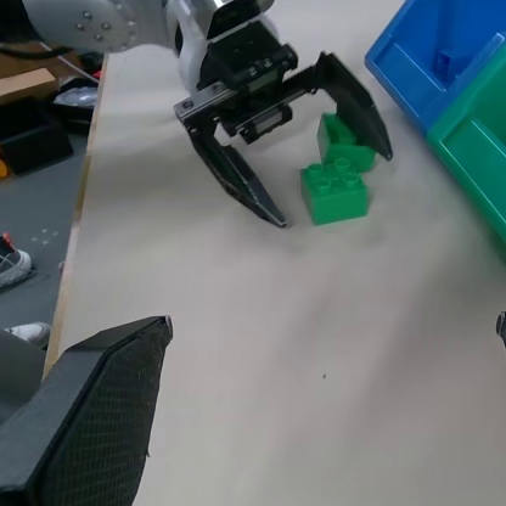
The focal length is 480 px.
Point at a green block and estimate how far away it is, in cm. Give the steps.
Location: (333, 187)
Edge pixels: (329, 165), (341, 221)
Size in the image = √((341 − 329)² + (221 − 165)²) = 57 px
Physical size ≈ 3.2 cm
Distance from the camera = focal length × physical size ÷ size in the image = 480 × 3.2 ÷ 57 = 26.9 cm
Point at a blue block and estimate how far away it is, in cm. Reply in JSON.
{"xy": [438, 43], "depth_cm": 34.1}
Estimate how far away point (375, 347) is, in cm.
21.9
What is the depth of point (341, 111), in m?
0.296
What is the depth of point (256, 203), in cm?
26.4
